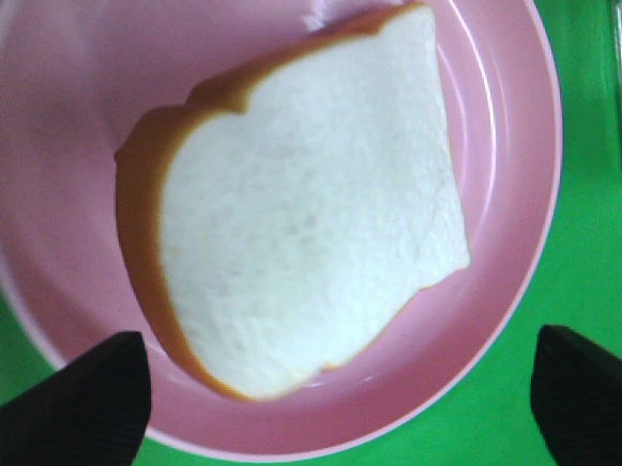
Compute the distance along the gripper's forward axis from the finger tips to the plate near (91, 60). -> The plate near (91, 60): 0.069 m.
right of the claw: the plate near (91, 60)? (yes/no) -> no
